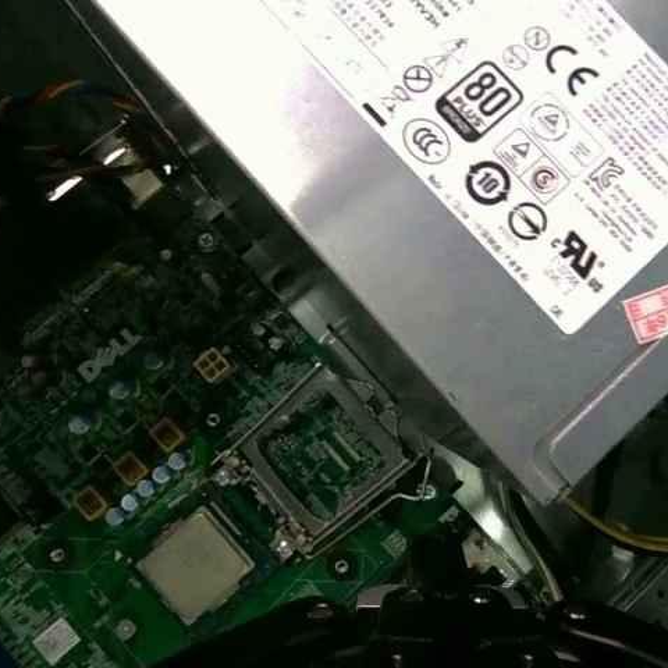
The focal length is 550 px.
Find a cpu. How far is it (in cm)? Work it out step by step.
Pixel: (194, 562)
Edge pixels: (159, 595), (233, 537)
Apparent span = √((233 − 159)² + (595 − 537)²) = 94 px
Physical span ≈ 3.4 cm
Depth = focal length × physical span ÷ apparent span = 550 × 3.4 ÷ 94 = 19.9 cm
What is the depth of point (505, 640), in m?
0.10
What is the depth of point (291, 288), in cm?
22.8
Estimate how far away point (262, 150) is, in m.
0.08
